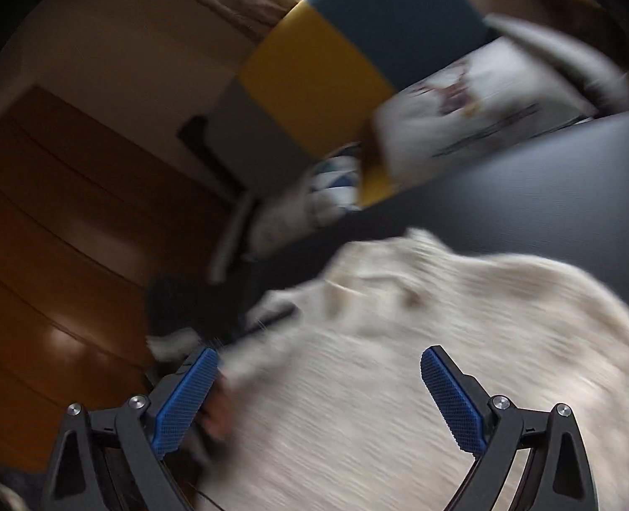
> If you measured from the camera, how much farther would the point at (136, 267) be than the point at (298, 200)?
38.7cm
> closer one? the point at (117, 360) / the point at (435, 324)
the point at (435, 324)
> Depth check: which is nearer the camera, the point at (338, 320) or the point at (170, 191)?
the point at (338, 320)
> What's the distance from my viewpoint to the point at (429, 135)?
47.0cm
